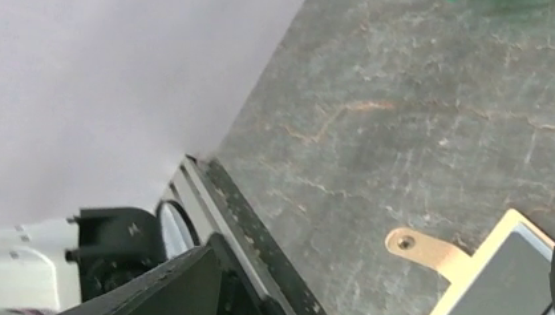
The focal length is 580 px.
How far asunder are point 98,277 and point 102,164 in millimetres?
354

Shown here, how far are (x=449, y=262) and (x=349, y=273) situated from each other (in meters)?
0.107

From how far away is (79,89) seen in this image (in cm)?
76.8

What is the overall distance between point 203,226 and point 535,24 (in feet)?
1.472

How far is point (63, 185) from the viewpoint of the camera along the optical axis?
0.804 meters

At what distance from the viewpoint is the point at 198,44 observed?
2.603 ft

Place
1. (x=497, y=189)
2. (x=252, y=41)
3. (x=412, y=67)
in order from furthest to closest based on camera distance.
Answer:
(x=252, y=41)
(x=412, y=67)
(x=497, y=189)

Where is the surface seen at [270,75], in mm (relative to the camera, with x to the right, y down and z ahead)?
(-5, -100, 723)

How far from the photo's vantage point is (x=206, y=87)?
81.7 cm

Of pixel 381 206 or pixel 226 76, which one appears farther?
pixel 226 76

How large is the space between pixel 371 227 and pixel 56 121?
1.592 ft

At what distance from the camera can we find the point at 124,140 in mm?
809

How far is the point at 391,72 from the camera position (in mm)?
505

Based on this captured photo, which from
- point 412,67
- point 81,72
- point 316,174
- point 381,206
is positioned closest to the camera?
point 381,206

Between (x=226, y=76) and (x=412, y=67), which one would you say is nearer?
(x=412, y=67)

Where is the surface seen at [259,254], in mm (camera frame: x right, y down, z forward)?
(-15, 95, 571)

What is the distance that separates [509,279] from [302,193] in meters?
0.267

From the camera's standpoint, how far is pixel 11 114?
0.755m

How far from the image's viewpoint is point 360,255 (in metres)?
0.437

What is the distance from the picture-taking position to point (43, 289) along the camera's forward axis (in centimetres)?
48.0

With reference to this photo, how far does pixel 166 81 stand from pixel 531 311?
0.611 m

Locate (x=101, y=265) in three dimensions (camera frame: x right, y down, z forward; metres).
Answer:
(-0.134, 0.085, 0.476)
